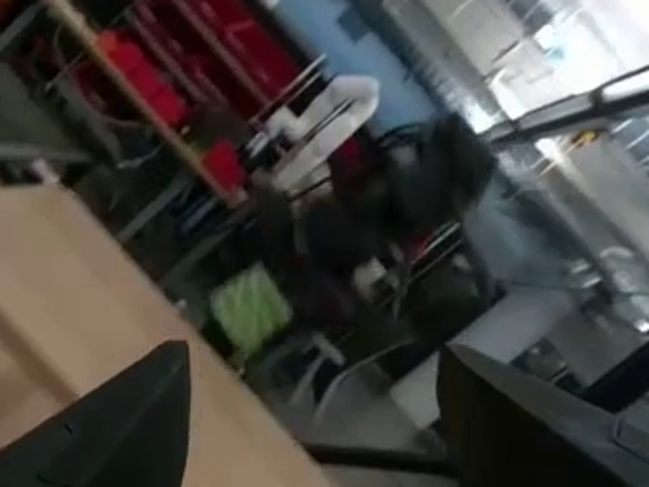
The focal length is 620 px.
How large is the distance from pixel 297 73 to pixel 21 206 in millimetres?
3449

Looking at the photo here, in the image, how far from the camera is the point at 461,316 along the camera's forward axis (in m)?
4.163

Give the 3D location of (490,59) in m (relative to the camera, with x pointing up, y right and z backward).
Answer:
(1.145, 1.021, -3.998)

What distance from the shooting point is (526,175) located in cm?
412.0

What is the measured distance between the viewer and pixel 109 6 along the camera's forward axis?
324.0 centimetres

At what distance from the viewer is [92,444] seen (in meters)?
0.064

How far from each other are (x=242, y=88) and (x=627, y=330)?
2867 mm

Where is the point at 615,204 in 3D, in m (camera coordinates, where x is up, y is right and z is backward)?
(0.230, 1.732, -3.868)

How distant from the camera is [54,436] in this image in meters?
0.065

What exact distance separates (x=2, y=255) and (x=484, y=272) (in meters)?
4.011

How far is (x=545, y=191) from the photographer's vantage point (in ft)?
13.445

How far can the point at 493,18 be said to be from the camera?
12.995ft

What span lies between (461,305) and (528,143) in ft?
3.640

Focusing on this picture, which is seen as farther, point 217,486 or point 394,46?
point 394,46

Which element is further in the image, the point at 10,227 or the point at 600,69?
the point at 600,69

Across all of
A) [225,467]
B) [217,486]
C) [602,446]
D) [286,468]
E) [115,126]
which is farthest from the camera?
[115,126]

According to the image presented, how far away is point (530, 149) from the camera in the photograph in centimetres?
410.1

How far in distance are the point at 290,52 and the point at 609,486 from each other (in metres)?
3.801

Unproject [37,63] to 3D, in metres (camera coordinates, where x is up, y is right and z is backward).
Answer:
(1.058, -1.689, -3.499)

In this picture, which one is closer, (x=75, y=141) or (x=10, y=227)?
(x=10, y=227)

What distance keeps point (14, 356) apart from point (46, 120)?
3786 mm

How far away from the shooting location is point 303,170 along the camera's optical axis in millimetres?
2620

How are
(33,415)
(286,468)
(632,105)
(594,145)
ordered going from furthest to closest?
(594,145) > (632,105) > (33,415) > (286,468)
